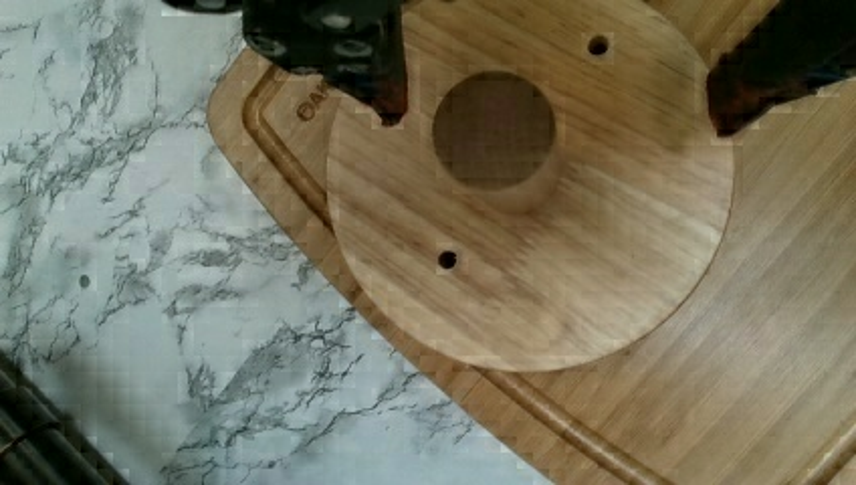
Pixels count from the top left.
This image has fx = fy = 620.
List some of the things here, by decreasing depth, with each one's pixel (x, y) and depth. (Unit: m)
1. wooden cutting board: [750, 380], 0.224 m
2. dark slatted object: [39, 445], 0.210 m
3. round wooden disc: [636, 215], 0.209 m

